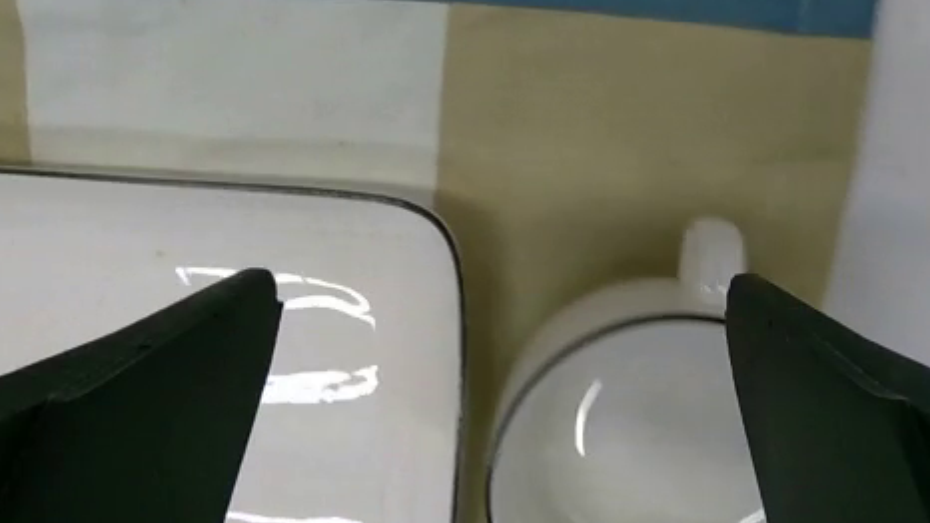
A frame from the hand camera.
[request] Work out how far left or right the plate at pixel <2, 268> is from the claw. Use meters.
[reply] 0.17 m to the left
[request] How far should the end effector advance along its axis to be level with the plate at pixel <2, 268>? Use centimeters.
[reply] 7 cm
